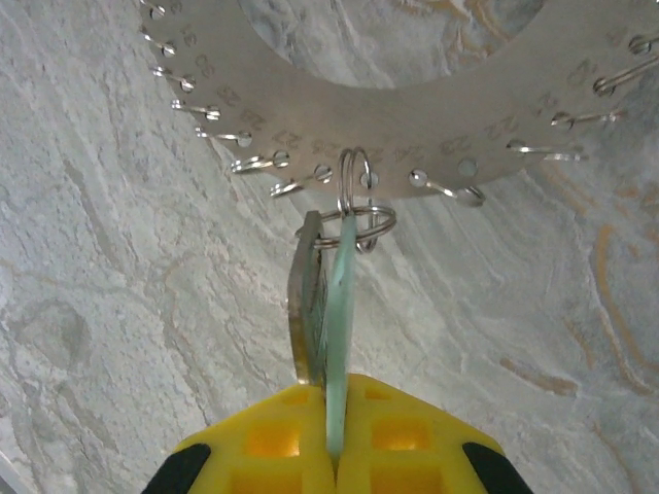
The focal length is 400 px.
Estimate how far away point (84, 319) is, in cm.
15.9
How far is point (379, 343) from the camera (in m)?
0.135
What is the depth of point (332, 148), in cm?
11.6
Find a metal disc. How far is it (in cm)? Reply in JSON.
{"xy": [445, 122], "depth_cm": 11.0}
